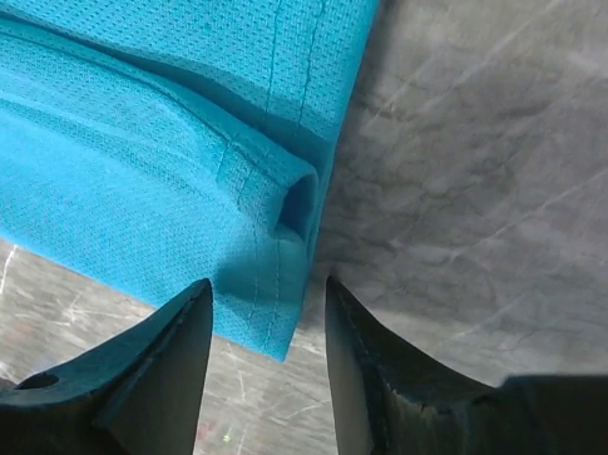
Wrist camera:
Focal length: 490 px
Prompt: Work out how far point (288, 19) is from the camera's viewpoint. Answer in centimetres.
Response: 8.7 cm

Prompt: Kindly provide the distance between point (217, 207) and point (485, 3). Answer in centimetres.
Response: 7.8 cm

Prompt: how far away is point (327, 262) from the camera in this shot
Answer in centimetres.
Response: 14.1 cm

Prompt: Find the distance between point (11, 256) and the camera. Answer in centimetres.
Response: 21.2 cm

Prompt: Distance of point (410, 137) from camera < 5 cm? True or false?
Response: False

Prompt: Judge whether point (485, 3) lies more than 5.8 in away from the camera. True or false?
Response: False

